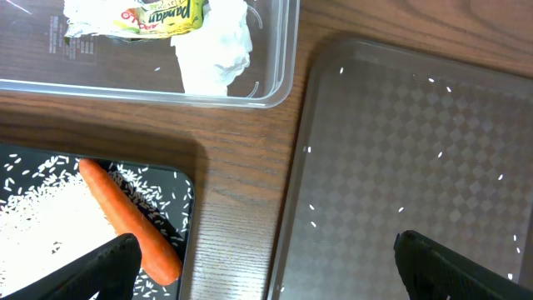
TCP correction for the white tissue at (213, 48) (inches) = left: 2.0, up: 1.8
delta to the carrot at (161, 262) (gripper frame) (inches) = left: 3.8, down: 5.1, forward: 4.1
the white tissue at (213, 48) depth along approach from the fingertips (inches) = 7.5
